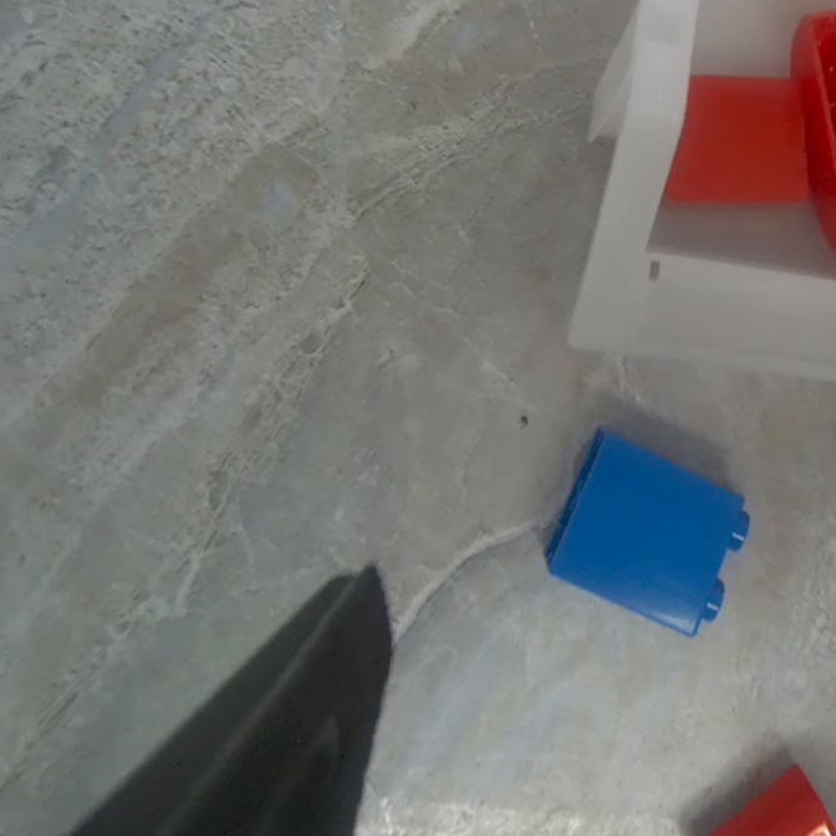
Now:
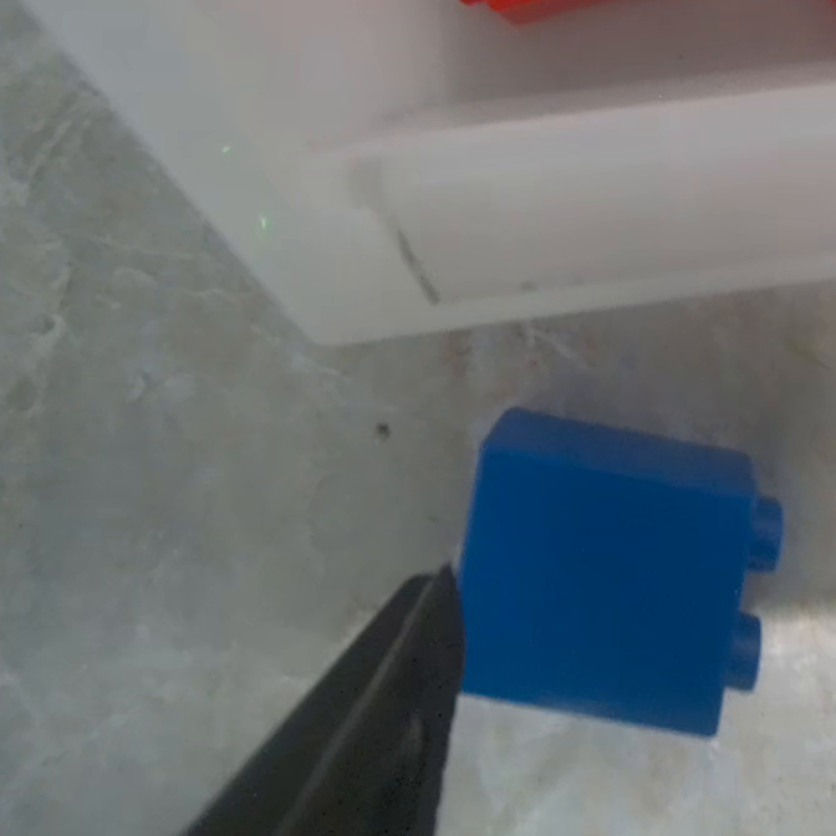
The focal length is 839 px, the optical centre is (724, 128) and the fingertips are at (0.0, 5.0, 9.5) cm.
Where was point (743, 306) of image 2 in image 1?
[750, 391]
